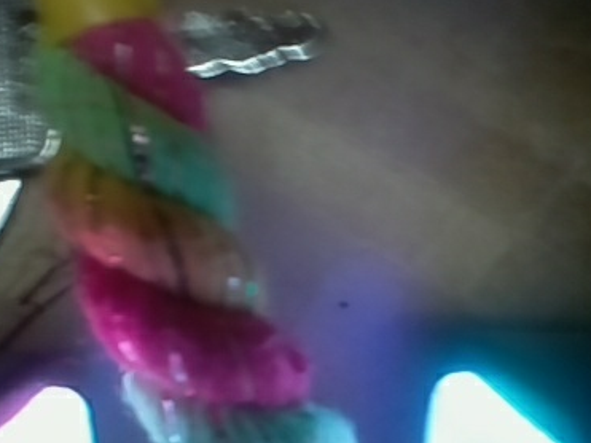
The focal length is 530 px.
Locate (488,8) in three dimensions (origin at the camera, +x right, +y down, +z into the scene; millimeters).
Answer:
(32, -34, 86)

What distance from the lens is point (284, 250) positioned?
0.282ft

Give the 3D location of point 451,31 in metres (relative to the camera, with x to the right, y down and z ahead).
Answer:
(0.025, -0.031, 0.086)

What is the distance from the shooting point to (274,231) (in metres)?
0.09

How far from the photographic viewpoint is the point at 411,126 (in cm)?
8.7

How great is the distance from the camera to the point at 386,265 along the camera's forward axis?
0.09 meters

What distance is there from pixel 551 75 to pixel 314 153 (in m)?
0.04

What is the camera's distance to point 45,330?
80 mm

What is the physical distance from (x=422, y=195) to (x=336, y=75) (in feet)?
0.08

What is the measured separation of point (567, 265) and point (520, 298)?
10mm

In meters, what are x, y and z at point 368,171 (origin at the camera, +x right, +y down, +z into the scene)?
(0.012, -0.008, 0.086)

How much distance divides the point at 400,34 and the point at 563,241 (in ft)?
0.15

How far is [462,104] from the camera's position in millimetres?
88

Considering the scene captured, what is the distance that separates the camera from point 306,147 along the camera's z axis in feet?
0.28

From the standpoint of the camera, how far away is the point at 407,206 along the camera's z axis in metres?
0.09

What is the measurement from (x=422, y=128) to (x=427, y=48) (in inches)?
0.50

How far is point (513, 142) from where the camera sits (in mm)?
90
